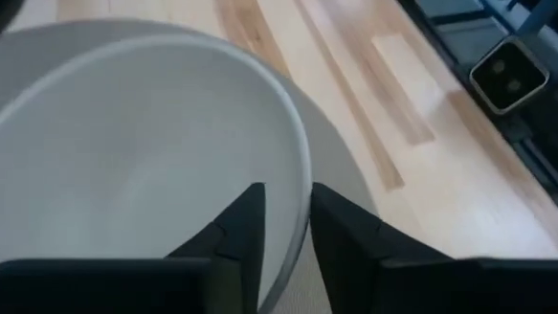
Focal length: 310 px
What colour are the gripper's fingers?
The gripper's fingers are black.

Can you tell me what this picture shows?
A black gripper is at the rim of a white, round dish above a light wooden surface, with some dark equipment off to the upper right.

Relative to the hand, does the white bowl at (124, 161) fall on the left or right? Tell me briefly.
Confirmed: left.

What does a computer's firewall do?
Blocks unwanted network traffic

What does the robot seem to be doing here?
Gripping a dish by its rim

